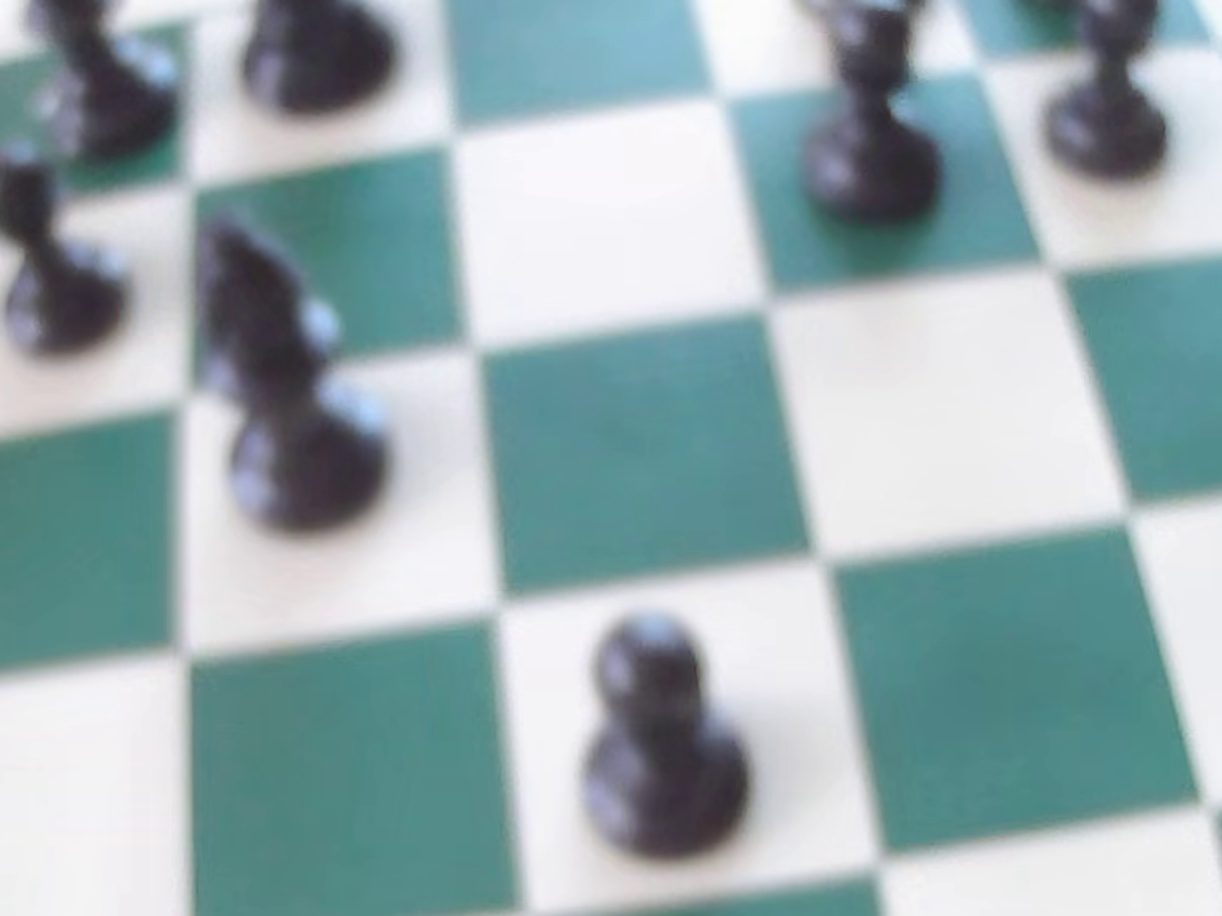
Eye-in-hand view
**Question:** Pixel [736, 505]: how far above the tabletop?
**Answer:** 0.0 cm

